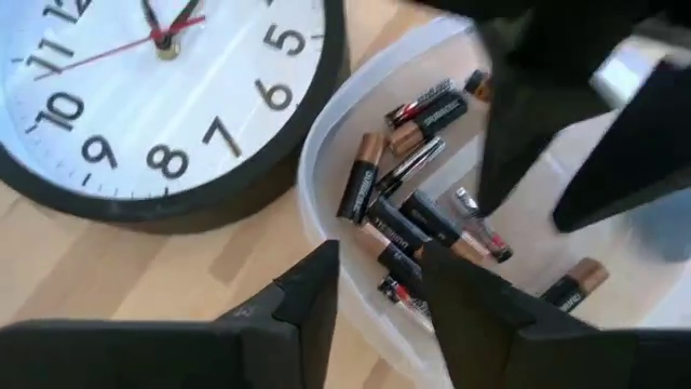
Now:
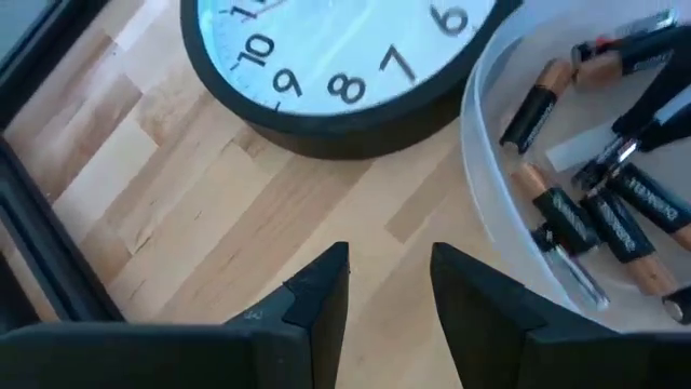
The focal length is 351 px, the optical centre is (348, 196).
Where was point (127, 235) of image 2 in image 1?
out of view
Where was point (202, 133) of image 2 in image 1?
out of view
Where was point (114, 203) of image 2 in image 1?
out of view
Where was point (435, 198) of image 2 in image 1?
[255, 236]
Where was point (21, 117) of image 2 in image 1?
out of view
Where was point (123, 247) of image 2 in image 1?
out of view
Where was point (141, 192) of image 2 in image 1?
out of view
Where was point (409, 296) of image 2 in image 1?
hidden
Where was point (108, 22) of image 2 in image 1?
out of view
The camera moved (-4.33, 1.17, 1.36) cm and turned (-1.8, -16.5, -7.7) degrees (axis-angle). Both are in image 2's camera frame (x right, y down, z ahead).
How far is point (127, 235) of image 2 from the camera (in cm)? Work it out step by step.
In image 1: out of view, so can't triangulate
Estimated depth ≈ 23.7 cm
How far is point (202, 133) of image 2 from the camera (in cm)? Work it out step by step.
In image 1: out of view, so can't triangulate
Estimated depth ≈ 23.8 cm
